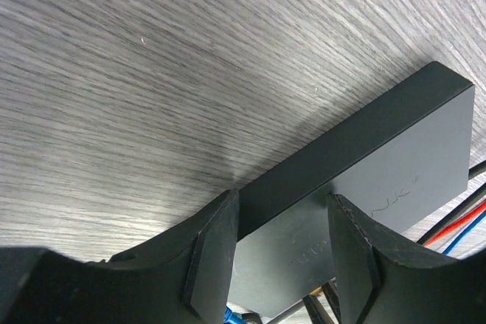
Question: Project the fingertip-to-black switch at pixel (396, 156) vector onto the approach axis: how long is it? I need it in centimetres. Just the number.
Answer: 1.4

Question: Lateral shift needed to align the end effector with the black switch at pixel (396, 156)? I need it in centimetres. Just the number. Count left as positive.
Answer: -5.4

